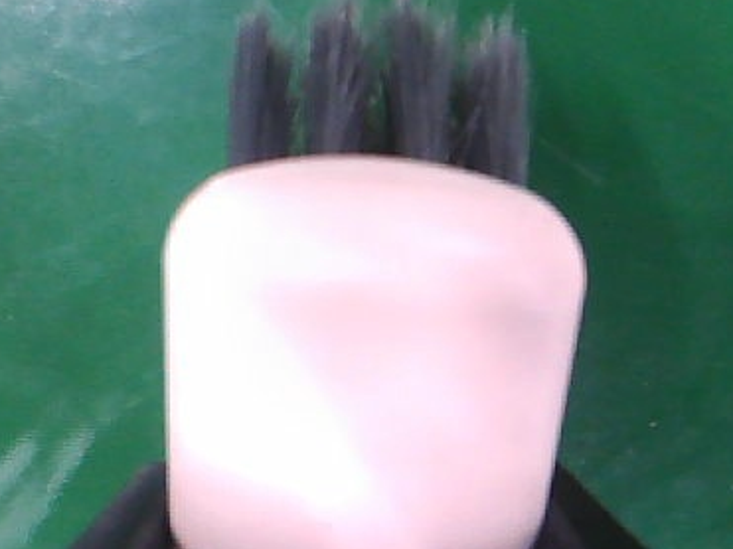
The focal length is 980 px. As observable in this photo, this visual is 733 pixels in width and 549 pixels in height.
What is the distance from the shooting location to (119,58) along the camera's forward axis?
0.615ft

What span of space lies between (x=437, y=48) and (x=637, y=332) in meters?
0.10

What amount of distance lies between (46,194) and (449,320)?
0.419ft

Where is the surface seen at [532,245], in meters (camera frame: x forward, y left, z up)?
(0.096, -0.016, 0.003)

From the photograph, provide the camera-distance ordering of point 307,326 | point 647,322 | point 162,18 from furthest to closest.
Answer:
point 647,322 > point 162,18 > point 307,326

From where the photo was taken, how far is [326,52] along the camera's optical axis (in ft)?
0.42

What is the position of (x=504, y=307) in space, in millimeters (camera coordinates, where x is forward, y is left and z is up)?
(95, -13, -3)

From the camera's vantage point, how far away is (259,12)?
18.5 centimetres

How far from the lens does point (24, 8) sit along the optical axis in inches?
7.28

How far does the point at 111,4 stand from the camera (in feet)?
0.61

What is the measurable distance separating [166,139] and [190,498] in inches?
4.28

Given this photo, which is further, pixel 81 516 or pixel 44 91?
pixel 81 516

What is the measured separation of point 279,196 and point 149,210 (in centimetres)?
11.1

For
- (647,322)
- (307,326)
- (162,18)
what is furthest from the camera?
(647,322)

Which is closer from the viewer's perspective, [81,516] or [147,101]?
[147,101]

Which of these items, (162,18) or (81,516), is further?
(81,516)

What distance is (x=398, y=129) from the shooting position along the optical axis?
123 mm

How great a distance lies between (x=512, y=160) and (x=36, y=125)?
109 mm

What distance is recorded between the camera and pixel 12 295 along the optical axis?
0.666ft

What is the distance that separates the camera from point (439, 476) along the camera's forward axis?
9.4 centimetres

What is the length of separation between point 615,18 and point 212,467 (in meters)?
0.13

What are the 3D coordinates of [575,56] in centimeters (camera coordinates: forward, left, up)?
(18.9, -4.0, 4.2)

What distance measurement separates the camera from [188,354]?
9.7cm
